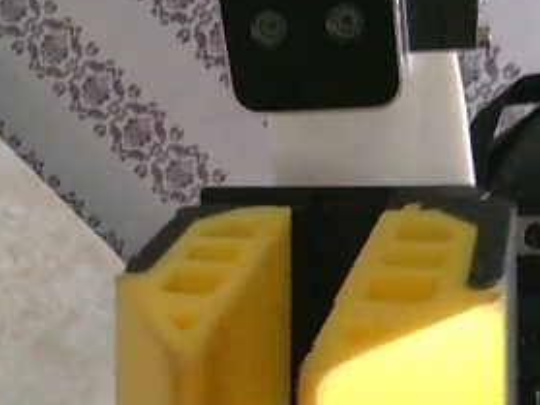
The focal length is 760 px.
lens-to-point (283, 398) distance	152 millimetres
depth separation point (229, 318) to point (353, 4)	52 millimetres
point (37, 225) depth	659 millimetres
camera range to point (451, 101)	181 millimetres
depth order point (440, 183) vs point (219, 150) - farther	Point (219, 150)
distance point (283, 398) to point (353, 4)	89 millimetres
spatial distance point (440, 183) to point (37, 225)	533 millimetres
